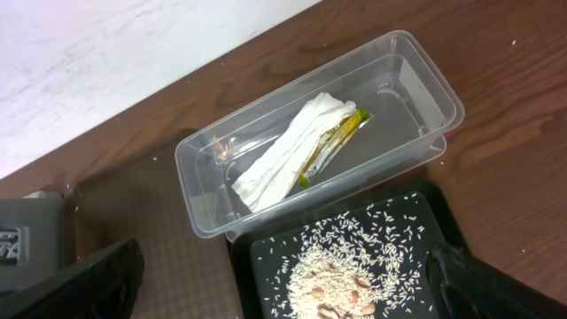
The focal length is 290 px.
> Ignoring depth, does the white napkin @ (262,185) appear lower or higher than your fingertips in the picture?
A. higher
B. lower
A
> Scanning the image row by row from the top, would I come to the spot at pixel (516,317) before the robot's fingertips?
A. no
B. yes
A
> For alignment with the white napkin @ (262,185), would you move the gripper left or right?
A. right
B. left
B
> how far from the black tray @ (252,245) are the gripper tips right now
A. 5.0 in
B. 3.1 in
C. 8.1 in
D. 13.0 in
D
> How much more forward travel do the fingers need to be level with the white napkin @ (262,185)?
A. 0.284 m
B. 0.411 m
A
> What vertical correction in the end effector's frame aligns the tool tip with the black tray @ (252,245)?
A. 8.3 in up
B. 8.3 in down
B
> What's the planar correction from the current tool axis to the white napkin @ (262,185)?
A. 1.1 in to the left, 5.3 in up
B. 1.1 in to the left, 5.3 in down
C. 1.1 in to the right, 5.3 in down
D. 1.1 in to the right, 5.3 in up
B
